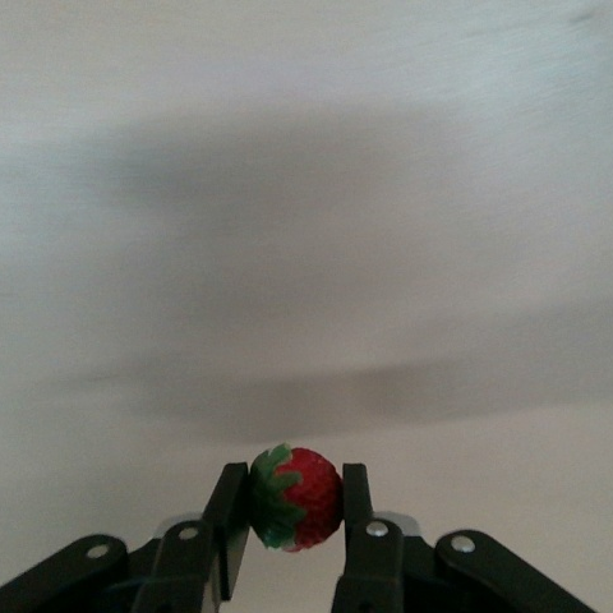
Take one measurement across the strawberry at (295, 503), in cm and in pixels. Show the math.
Actual span ≈ 3.0 cm
Edge pixels: (295, 448), (295, 551)
Span in pixels = 551 − 448 = 103 px
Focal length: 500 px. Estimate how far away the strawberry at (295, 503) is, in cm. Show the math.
Distance from the camera = focal length × actual span / span in pixels = 500 × 3.0 / 103 = 14.6 cm
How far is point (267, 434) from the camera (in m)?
0.229
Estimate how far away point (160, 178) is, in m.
0.190
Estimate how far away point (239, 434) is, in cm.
23.1
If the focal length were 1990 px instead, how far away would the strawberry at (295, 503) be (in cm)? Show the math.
Distance from the camera = focal length × actual span / span in pixels = 1990 × 3.0 / 103 = 58.0 cm
